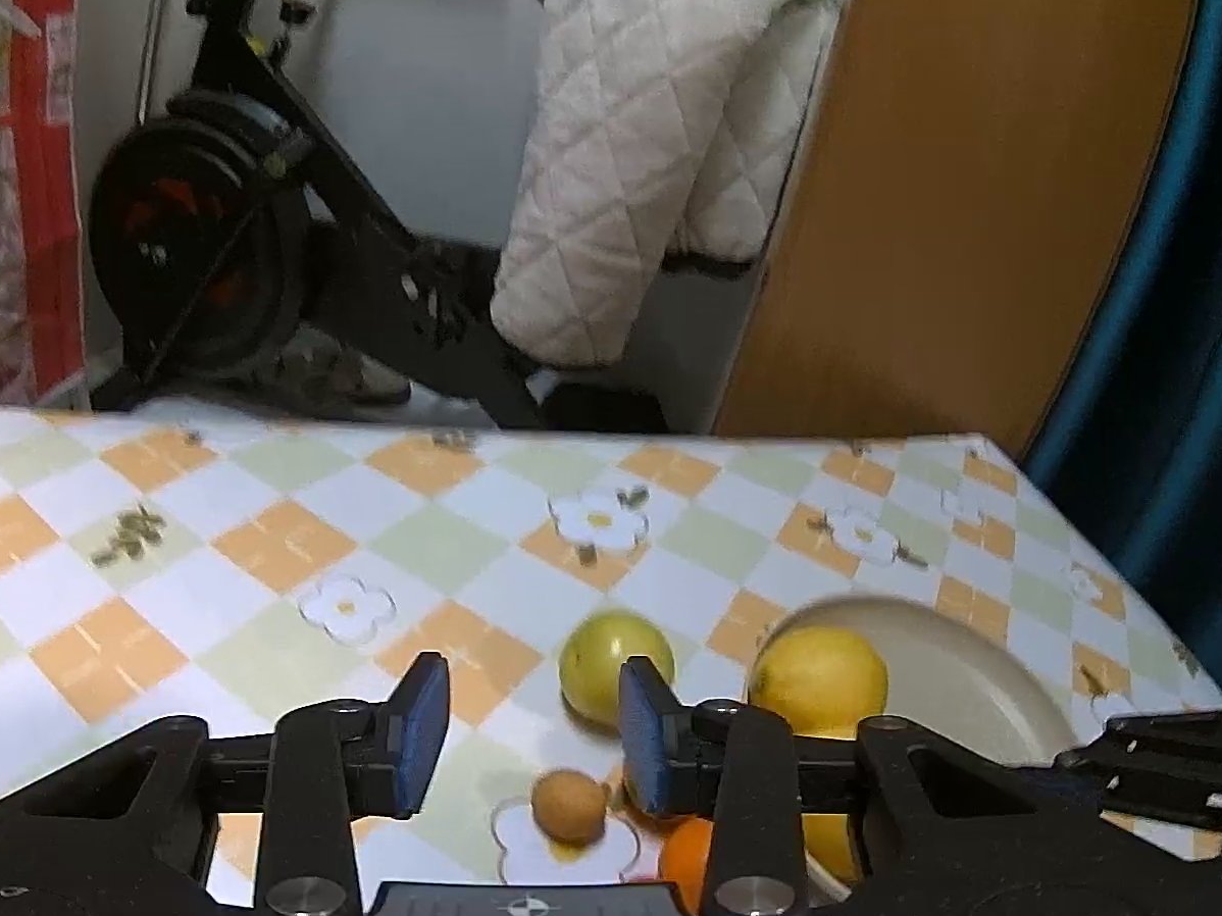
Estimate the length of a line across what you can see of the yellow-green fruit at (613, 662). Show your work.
Real size ≈ 4.7 cm
Endpoints: (565, 701), (657, 628)
Size in the image = √((657 − 565)² + (701 − 628)²) = 117 px
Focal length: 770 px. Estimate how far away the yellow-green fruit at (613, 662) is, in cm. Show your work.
Depth = focal length × real size / size in the image = 770 × 4.7 / 117 = 30.9 cm
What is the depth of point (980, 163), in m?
0.52
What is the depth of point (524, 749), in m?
0.30
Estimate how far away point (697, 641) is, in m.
0.36
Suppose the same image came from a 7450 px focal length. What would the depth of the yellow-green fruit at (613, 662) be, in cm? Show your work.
Depth = focal length × real size / size in the image = 7450 × 4.7 / 117 = 299.3 cm
